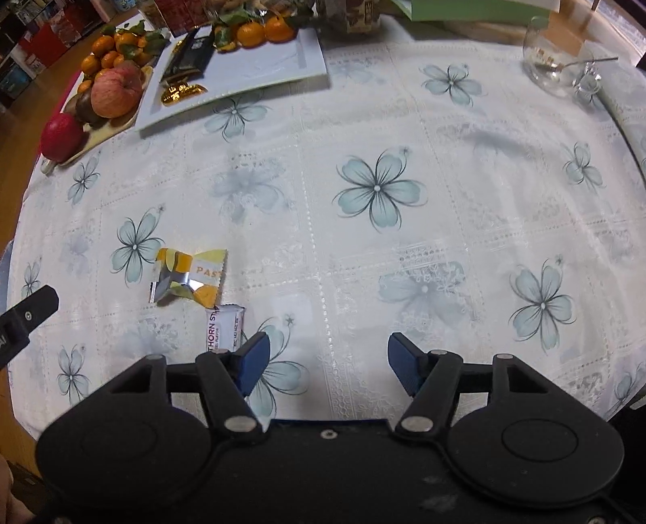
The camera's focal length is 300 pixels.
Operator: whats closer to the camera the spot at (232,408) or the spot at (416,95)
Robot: The spot at (232,408)
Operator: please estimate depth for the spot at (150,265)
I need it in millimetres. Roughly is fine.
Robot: 255 mm
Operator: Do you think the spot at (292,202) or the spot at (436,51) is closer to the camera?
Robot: The spot at (292,202)
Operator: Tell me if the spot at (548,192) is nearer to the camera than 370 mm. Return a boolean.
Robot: True
